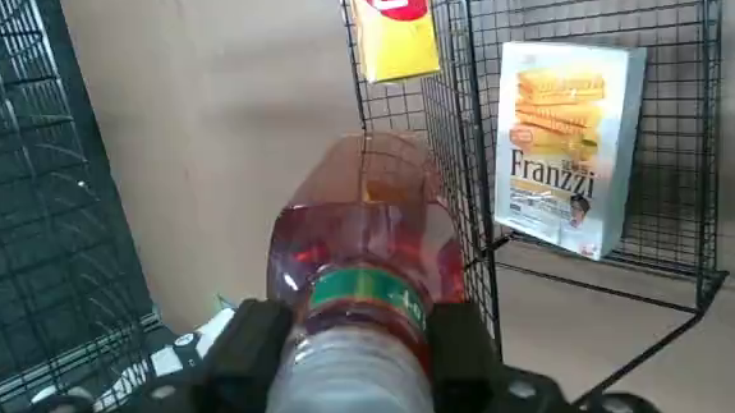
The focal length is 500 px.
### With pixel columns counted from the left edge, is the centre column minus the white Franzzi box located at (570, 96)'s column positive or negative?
negative

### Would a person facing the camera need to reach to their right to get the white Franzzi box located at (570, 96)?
no

